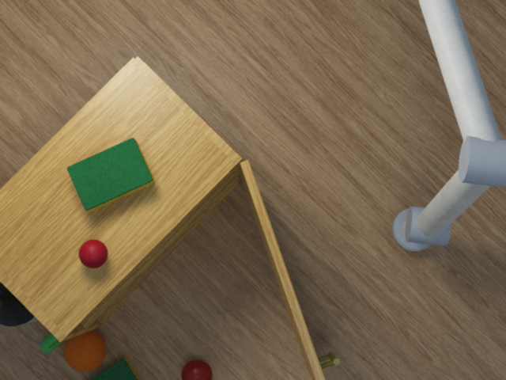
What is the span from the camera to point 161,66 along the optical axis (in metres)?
1.72

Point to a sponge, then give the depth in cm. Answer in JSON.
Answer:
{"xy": [111, 175], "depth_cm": 134.4}

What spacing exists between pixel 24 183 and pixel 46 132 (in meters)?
0.35

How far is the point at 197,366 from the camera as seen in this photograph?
162.6cm

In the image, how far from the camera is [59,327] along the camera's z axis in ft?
4.47

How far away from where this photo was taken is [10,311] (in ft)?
4.76

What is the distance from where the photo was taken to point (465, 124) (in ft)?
3.85

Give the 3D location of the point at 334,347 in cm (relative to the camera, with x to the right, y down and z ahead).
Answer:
(15.1, 29.0, 167.8)

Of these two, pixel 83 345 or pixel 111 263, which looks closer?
pixel 111 263

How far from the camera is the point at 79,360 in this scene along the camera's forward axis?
160.9 centimetres

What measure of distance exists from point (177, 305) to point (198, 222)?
0.16 m

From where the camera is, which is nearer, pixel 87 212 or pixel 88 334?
pixel 87 212

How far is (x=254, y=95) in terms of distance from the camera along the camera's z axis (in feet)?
5.64

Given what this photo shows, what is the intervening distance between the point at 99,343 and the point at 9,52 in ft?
1.89

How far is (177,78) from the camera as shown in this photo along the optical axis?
5.647ft

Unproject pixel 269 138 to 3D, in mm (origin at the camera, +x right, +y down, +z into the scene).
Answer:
(32, -96, 1711)

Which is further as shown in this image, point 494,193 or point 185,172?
point 494,193

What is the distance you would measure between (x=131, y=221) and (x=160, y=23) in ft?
1.67
